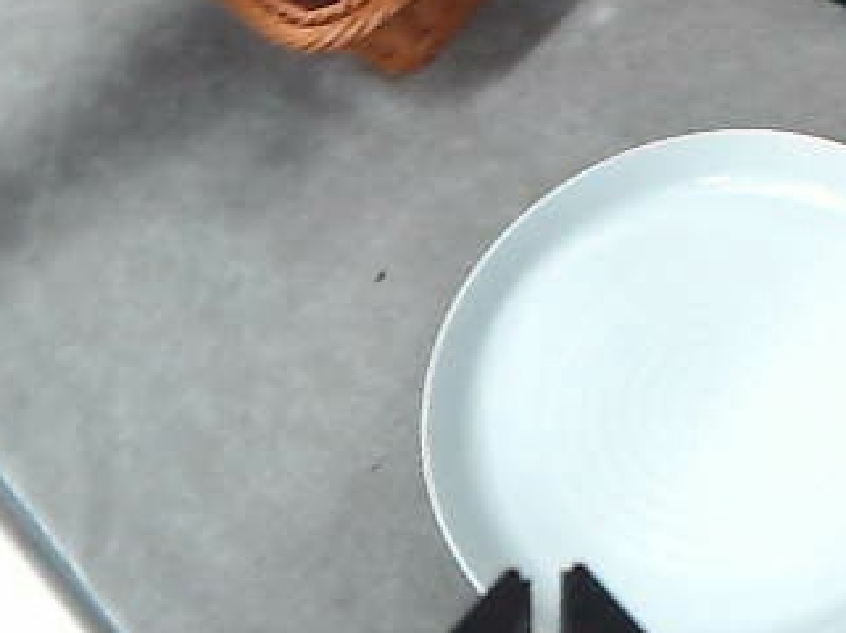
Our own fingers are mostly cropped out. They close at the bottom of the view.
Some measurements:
lateral delta fingertips to the white plate at (726, 378)
Options: left 2.3 inches | right 2.3 inches
right 2.3 inches
How far in the gripper's pointing direction does the white plate at (726, 378) lie beyond the fingertips?
Options: 9.4 inches | 20.6 inches
9.4 inches
